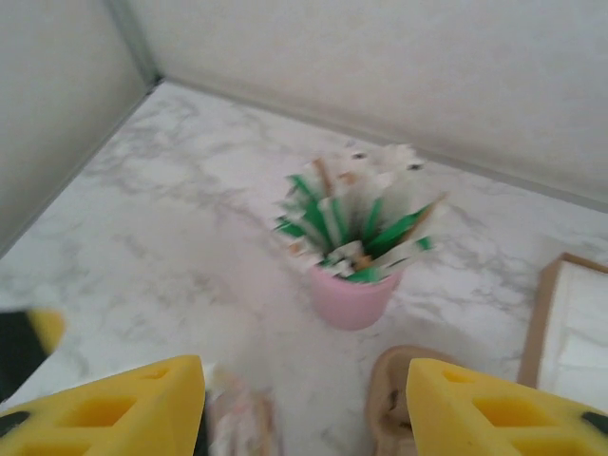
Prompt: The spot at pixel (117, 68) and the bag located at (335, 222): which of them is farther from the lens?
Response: spot at pixel (117, 68)

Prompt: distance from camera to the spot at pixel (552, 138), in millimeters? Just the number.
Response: 521

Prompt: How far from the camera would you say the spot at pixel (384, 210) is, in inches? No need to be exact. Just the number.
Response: 13

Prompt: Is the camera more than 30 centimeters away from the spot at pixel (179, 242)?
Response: yes

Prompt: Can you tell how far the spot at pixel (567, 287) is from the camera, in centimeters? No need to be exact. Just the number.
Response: 45

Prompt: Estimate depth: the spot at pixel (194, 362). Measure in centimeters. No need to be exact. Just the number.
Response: 9

